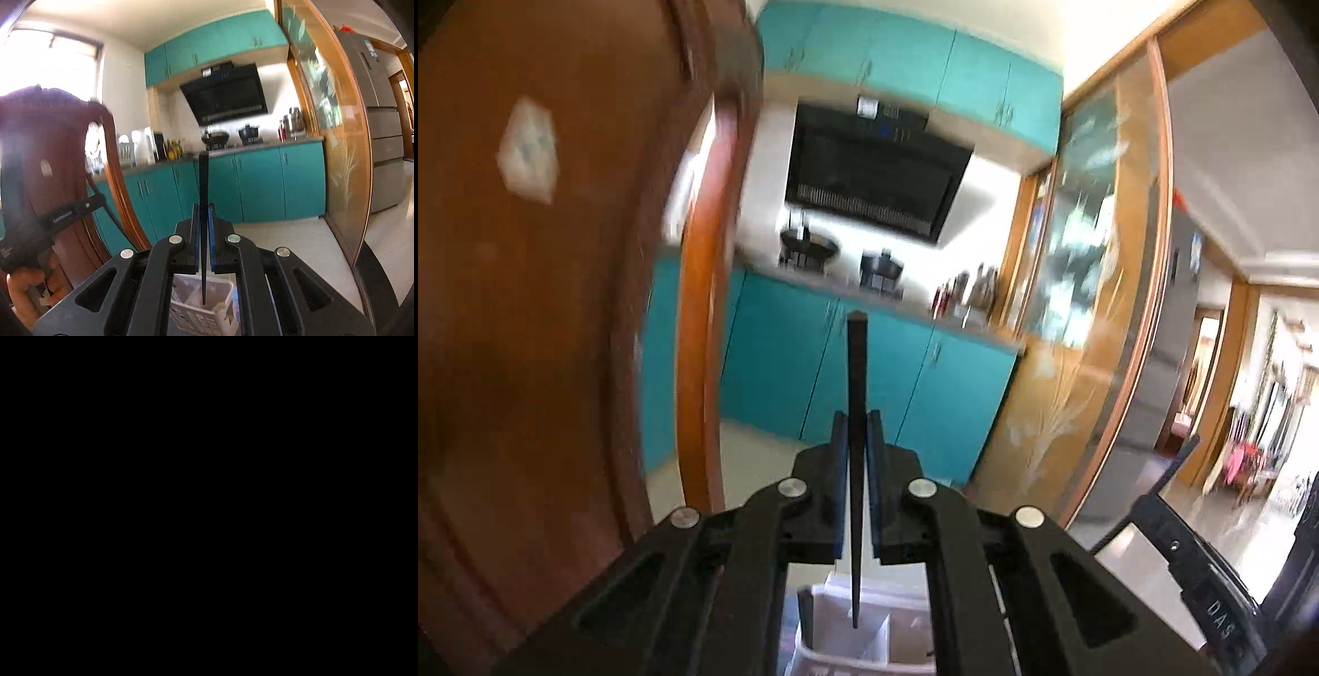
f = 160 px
Question: Estimate, in the real 3D scene, the distance from the surface at [192, 202] to the black range hood @ [225, 96].
Answer: Close to 1.18 metres.

Question: Between the surface at [314, 134] and the surface at [149, 189], how far is it?
Answer: About 1.60 metres, straight-line.

Question: What's the z-distance of the surface at [314, 134] from the camera?
Answer: Roughly 1.33 metres from the viewpoint.

Question: If I'm looking through this camera, how far away is the surface at [245, 291]?
Answer: Approximately 0.05 metres.

Question: Depth reading at the black range hood @ [225, 96]?
Answer: Looks like 1.63 metres.

Question: Roughly how far is the surface at [265, 40] from the surface at [304, 143] in the actual scene?
Answer: It's about 1.12 metres.

Question: I need the actual distance from the surface at [192, 95] to the surface at [245, 291], not the on-screen one.
Answer: approx 1.88 metres

Question: Need the farther of the surface at [192, 95] and the surface at [149, 189] from the camera.
Answer: That would be the surface at [192, 95].

